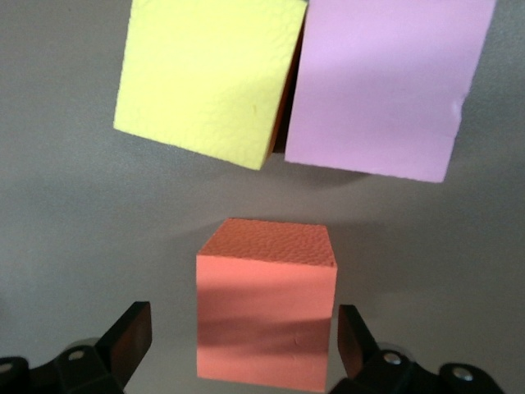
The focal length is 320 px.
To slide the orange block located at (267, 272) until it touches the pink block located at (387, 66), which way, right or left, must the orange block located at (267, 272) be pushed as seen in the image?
right

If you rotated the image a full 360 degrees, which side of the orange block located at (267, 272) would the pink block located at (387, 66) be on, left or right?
right

